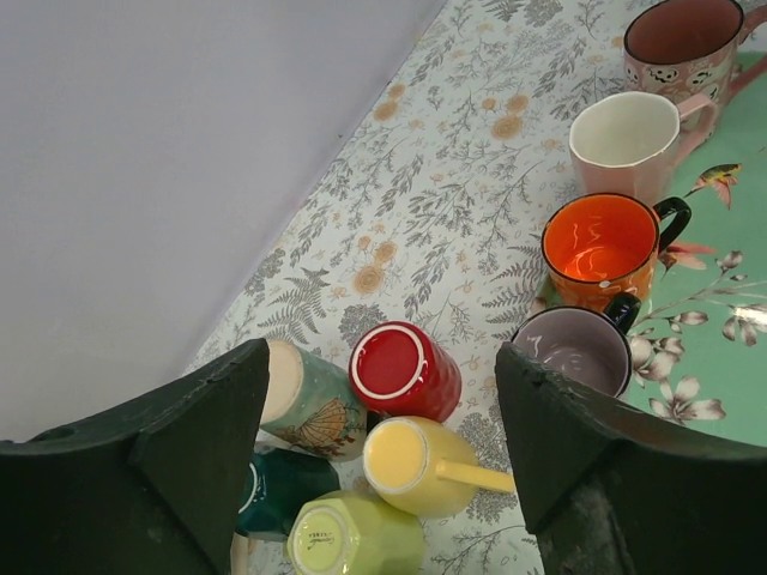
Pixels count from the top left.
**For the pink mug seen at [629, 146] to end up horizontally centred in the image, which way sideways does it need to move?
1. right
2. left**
2

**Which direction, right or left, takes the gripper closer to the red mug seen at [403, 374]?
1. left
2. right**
2

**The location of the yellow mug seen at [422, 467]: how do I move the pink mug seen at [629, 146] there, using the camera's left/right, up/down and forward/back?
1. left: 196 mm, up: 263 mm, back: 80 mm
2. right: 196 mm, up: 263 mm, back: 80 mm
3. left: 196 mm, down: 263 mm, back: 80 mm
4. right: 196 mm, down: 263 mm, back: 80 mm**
3

